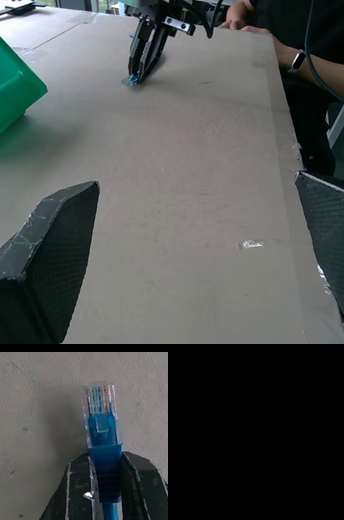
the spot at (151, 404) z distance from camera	10.7 centimeters.
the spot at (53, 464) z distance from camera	10.3 centimeters.
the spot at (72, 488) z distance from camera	7.3 centimeters.
